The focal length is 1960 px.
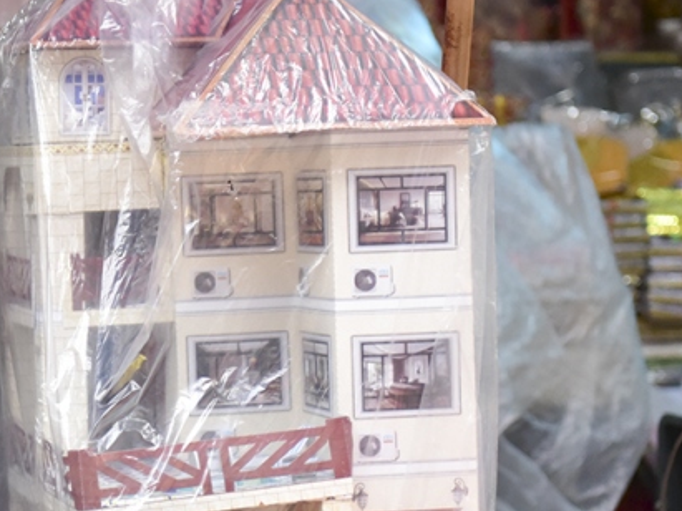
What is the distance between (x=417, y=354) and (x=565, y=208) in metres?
1.70

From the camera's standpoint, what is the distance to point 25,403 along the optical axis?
7.70 ft

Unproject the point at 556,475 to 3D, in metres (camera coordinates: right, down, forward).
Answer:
(0.40, 0.41, 3.74)

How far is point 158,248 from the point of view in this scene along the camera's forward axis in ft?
7.36

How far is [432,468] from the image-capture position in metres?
2.26

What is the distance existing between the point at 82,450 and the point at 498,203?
1802 millimetres

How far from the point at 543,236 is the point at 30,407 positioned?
169 cm

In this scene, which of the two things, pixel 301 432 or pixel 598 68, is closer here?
pixel 301 432

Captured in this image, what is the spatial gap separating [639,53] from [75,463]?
333 centimetres

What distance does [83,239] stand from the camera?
2.25 meters

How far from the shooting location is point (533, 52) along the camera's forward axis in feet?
16.3

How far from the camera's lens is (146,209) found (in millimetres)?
2263

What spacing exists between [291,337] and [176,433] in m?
0.18

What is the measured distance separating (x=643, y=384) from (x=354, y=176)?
1.75 meters

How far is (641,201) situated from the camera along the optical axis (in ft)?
14.7

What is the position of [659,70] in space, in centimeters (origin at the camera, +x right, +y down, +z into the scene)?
(79, -46, 509)

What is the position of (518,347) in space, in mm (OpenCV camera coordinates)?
(324, 171, 3686)

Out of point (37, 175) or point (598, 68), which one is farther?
point (598, 68)

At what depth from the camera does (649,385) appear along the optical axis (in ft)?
12.9

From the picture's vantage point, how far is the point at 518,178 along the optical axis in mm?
3842
